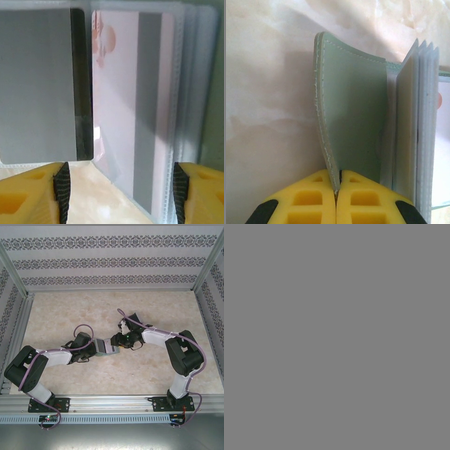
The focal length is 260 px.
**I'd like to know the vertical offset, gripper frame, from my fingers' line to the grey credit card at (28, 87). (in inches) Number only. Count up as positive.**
0.4

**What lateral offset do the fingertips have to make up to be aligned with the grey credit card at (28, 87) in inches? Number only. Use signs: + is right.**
-1.9

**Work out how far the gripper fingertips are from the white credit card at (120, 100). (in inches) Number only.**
1.3

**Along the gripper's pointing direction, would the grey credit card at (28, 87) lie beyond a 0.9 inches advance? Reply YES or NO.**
YES

